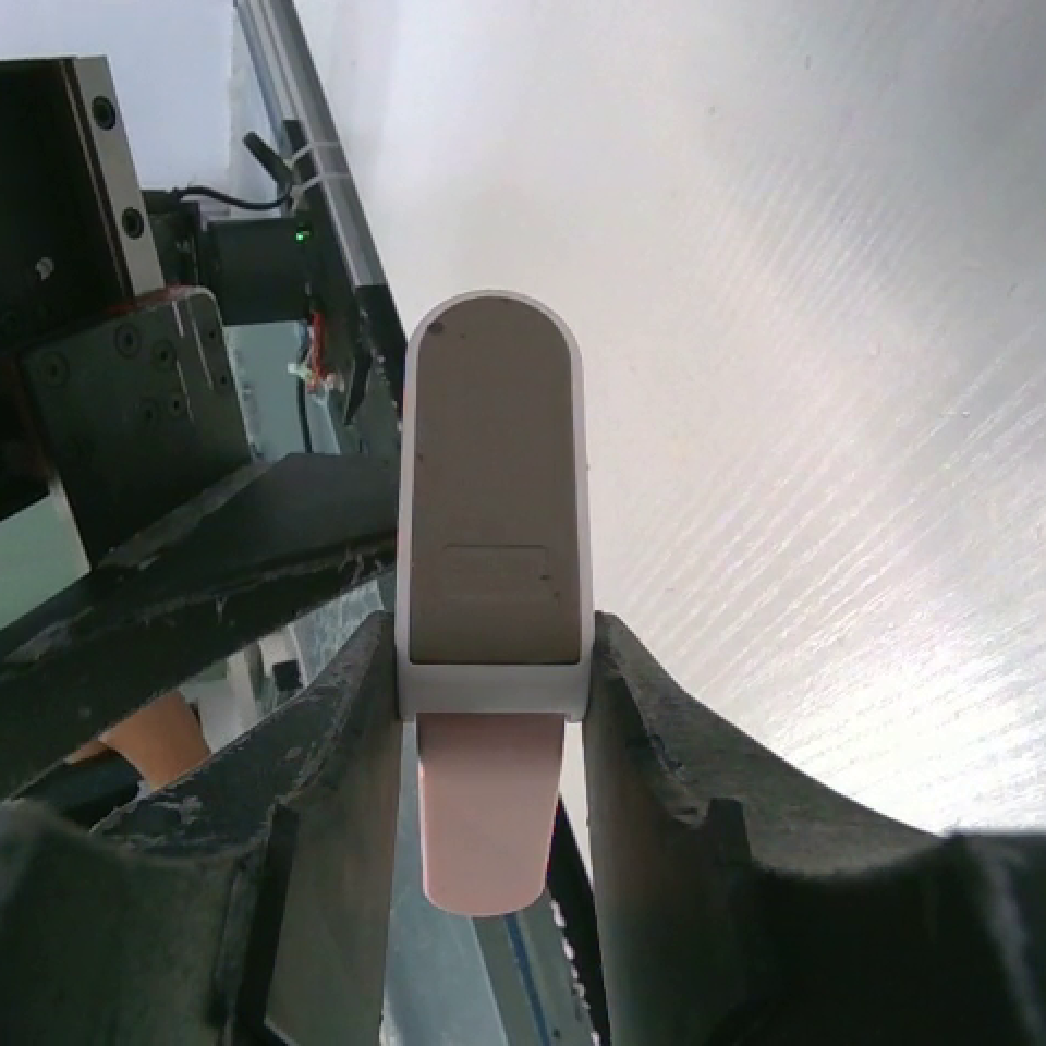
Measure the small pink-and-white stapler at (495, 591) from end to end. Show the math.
Physical size ≈ 10.9 cm
Opposite edges: (495, 293), (495, 914)
Size in the image = 914 − 293 = 621 px
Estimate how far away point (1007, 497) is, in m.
0.160
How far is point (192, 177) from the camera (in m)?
0.850
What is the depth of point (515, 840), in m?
0.156
